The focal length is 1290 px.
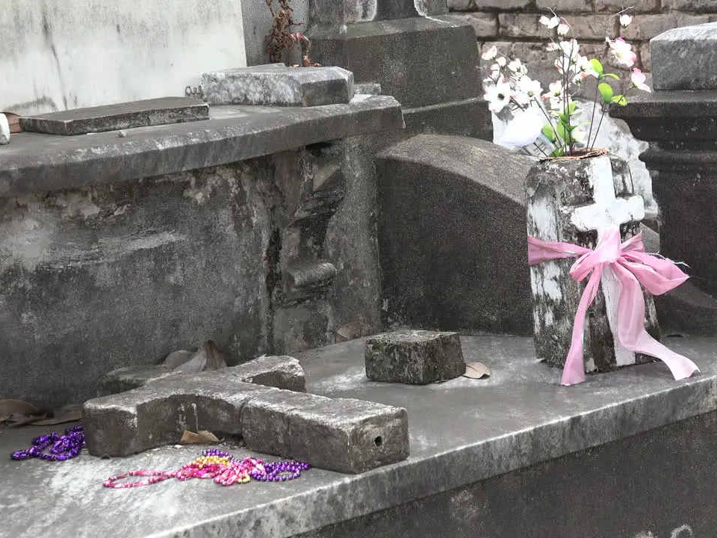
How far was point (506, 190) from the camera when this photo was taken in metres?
4.47

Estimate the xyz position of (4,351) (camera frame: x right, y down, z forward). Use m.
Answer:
(-1.03, 0.24, 3.76)

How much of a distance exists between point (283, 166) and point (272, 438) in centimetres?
139

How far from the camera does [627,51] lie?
3965 mm

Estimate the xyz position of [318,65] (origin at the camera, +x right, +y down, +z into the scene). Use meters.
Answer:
(-0.15, -0.76, 4.83)

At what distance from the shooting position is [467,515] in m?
3.33

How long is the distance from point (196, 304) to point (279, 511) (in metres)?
1.37

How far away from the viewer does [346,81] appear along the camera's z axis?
4.43m

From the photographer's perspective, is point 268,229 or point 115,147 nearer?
point 115,147

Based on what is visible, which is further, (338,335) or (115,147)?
(338,335)

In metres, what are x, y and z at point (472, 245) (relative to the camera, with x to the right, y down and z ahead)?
(0.40, -0.08, 4.56)

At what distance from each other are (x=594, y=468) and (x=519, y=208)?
1135 mm

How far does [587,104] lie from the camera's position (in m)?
9.13

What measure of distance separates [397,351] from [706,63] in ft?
4.43

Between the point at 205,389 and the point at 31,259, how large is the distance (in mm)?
709

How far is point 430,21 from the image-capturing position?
5054mm

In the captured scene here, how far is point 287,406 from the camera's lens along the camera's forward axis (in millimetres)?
3246

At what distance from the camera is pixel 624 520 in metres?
3.65

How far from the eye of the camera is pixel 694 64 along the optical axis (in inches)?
163

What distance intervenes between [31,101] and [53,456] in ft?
4.16

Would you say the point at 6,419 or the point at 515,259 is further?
the point at 515,259
